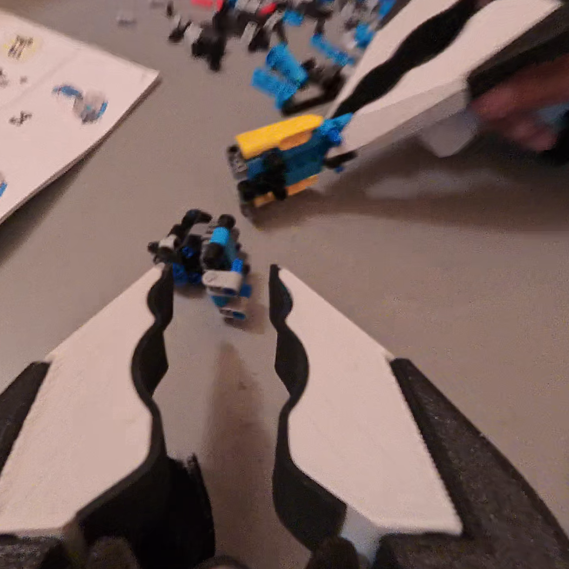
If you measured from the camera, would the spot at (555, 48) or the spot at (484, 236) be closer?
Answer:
spot at (555, 48)
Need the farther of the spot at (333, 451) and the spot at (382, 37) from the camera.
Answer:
spot at (382, 37)
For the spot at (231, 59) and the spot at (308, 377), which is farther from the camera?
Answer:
spot at (231, 59)
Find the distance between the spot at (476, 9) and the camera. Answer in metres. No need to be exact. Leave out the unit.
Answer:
0.22
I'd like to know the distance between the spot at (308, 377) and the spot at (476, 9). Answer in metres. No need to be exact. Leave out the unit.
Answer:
0.21
